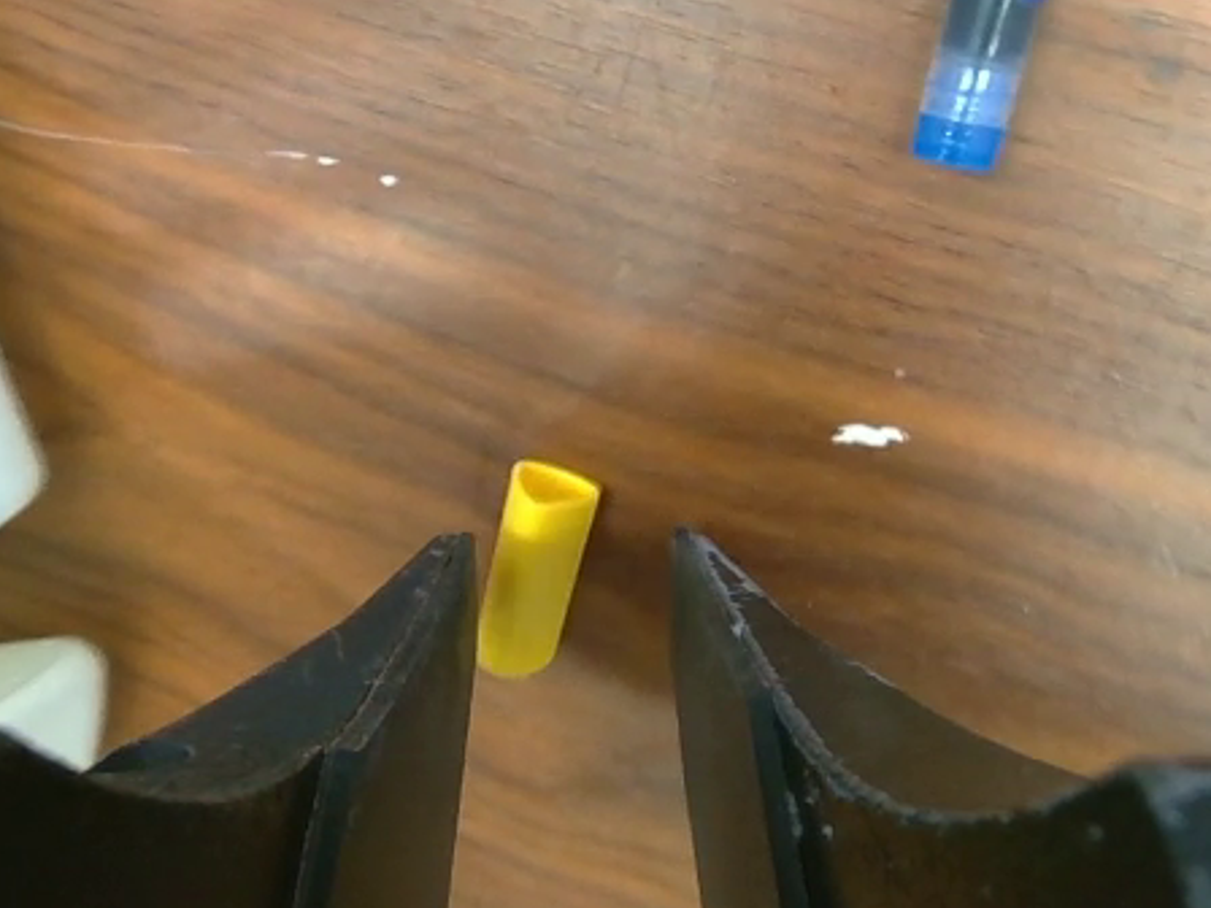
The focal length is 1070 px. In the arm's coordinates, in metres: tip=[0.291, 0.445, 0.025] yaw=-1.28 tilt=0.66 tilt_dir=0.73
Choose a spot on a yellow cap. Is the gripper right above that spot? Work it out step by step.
Yellow cap: at (547, 509)
Going straight down, the gripper lands at: (569, 556)
Offset right in the image: about -0.002 m
Offset up in the image: about 0.007 m
Image right, in the arm's axes = (cos(yaw), sin(yaw)) = (cos(-1.28), sin(-1.28)) = (0.287, -0.958)
Image up, in the arm's axes = (-sin(yaw), cos(yaw)) = (0.958, 0.287)
Move = offset right * image right + offset up * image up = -0.002 * (0.287, -0.958) + 0.007 * (0.958, 0.287) = (0.006, 0.004) m
New position = tip + move = (0.291, 0.445) + (0.006, 0.004) = (0.297, 0.449) m
Length of the move = sqrt(0.006^2 + 0.004^2) = 0.007 m
Lined up (within 0.02 m)? 0.007 < 0.02, so yes
